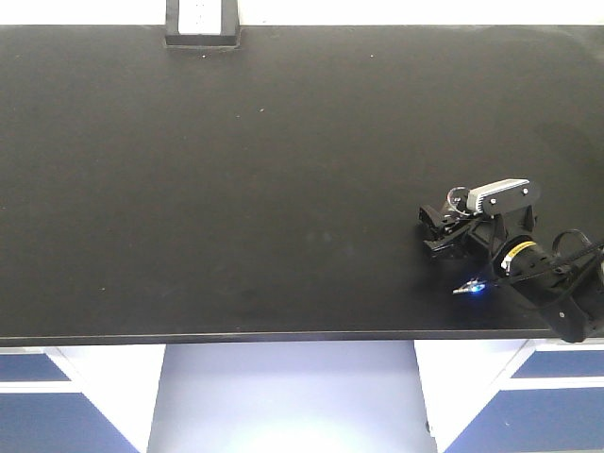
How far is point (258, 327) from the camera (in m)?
0.564
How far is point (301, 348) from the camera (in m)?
1.362
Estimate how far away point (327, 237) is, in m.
0.656
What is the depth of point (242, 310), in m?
0.576
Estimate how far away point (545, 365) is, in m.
0.711
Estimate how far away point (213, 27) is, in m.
0.968
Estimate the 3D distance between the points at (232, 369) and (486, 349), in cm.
75.5
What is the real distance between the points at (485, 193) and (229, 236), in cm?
34.0
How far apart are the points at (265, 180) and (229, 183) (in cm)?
5.6
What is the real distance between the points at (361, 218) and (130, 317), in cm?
33.8
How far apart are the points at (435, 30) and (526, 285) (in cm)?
74.2
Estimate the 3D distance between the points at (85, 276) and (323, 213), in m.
0.335
